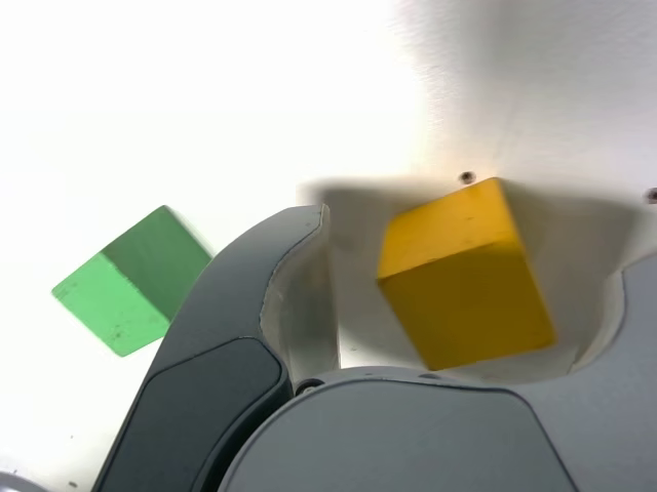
Give me the depth of pixel <376, 360>. A rough figure will do. Tell me briefly. -> Somewhere near 19 centimeters.
Out of pixel <380, 51> and pixel <581, 415>, which one is the farther away? Tell me briefly. -> Looks like pixel <380, 51>.
What's the distance to pixel <166, 289> from the camera position? A rough figure will do. Tell me briefly. -> Depth: 16 centimeters.
Report the depth value at pixel <425, 219>. A rough figure will do. Tell me briefly. -> Its depth is about 13 centimeters.
Find the distance between pixel <376, 360> and pixel <425, 219>. A rough figure will do. Tell me briefly. -> Best guess: 9 centimeters.
camera to pixel <335, 176> distance pls
A rough figure will do. Tell me briefly. -> I'd estimate 15 centimeters.
